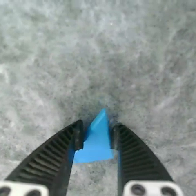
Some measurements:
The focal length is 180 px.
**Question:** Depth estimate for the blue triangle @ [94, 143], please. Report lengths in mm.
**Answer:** Approximately 116 mm.

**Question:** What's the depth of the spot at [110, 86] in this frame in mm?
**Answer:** That's 109 mm.

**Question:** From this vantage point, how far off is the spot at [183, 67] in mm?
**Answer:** Looks like 104 mm.

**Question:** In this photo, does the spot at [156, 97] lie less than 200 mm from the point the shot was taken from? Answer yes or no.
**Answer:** Yes.

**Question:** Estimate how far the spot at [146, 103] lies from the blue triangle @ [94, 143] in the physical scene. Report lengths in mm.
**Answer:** Best guess: 41 mm.

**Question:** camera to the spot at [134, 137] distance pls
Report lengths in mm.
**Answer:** 108 mm.

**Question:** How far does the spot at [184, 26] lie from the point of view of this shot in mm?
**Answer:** Approximately 97 mm.

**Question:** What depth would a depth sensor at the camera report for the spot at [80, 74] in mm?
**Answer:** I'd say 107 mm.

